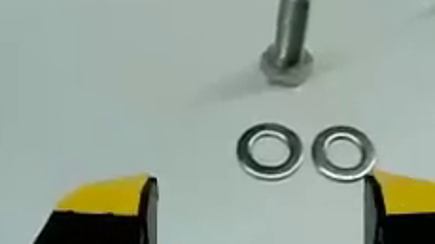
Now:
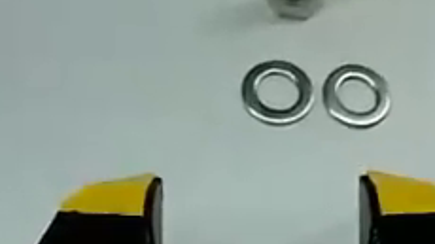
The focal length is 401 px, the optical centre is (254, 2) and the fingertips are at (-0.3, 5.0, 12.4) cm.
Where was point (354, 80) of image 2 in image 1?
[341, 139]
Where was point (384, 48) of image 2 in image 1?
[371, 109]
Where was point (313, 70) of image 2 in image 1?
[302, 131]
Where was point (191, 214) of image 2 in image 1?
out of view
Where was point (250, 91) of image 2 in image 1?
[244, 151]
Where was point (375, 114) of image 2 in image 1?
[361, 169]
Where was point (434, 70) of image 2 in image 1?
[420, 128]
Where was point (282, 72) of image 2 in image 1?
[274, 133]
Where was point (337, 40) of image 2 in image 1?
[326, 104]
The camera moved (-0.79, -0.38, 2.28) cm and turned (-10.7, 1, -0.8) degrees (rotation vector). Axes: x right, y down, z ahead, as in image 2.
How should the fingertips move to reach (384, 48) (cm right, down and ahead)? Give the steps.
Same point in image 1: (371, 109)
Lens distortion: large, but it has little effect on this depth
With the camera's turn undone = (371, 109) rotated by (10.7, -1, 0.8) degrees = (359, 33)
Disparity in x = 359 - 384 = -25 px
Pixels from centre = 359 - 254 = 105 px
Depth = (focal length × move right - pixels from centre × move ahead) / disparity = (401 × (-0.79) - 105 × 2.28) / (-25) = (-316.79 - 239.4) / (-25) = -556.19 / (-25) = 22.2 cm
Right of the camera ≈ 7.6 cm
Down from the camera ≈ 2.6 cm
From the fingertips = (right, down, depth) - fingertips = (7.6, 2.6, 22.2) - (-0.3, 5.0, 12.4) = (7.9, -2.4, 9.8) cm
If I closed now, would that point be between the fingertips? no
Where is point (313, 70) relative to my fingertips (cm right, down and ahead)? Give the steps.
Same point in image 1: (302, 131)
Lens distortion: too large to triangulate
Estimated depth ≈ 20.9 cm
Right of the camera = (x - centre x) × depth / focal length = (313 - 254) × 20.9 / 401 = 3.1 cm
Down from the camera = (y - centre y) × depth / focal length = (70 - 2) × 20.9 / 401 = 3.5 cm
From the fingertips = (right, down, depth) - fingertips = (3.1, 3.5, 20.9) - (-0.3, 5.0, 12.4) = (3.4, -1.5, 8.5) cm
If I closed now, would that point be between the fingertips? no
